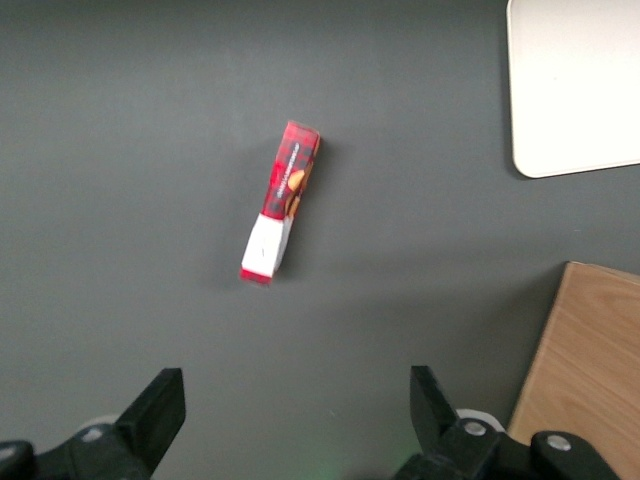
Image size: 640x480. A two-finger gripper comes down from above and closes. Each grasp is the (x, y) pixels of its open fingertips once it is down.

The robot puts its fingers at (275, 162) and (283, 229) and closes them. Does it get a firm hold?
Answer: No

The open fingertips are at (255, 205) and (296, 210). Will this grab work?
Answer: Yes

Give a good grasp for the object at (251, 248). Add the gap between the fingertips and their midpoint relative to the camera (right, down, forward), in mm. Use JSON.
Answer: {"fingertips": [[257, 199], [296, 212]], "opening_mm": 53, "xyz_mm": [-61, -52, 514]}

